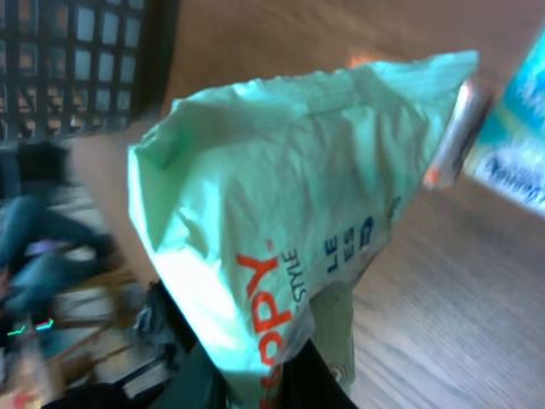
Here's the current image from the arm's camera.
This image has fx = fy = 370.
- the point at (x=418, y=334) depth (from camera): 236 millimetres
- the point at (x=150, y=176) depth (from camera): 66 millimetres
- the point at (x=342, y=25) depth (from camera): 249 millimetres
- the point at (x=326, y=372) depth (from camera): 66 millimetres
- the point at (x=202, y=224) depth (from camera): 64 millimetres
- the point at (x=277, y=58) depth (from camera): 294 millimetres
